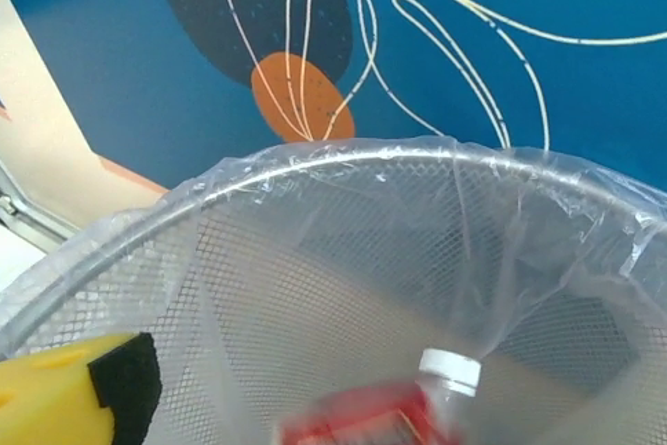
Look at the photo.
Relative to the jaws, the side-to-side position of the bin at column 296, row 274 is 0.05 meters to the left.
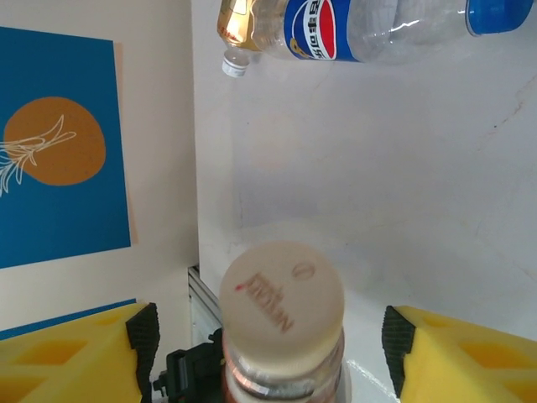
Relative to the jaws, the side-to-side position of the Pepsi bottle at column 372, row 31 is 0.07 meters to the right.
